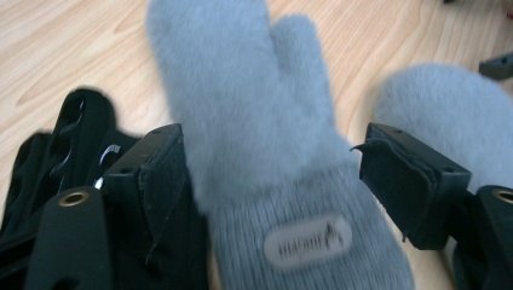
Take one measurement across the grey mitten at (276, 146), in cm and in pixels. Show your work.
Physical size ≈ 8.7 cm
Edges: (191, 172), (334, 129)
Apparent size = √((334 - 191)² + (172 - 129)²) = 149 px
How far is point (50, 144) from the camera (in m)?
0.137
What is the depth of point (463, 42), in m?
0.210
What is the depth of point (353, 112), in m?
0.174
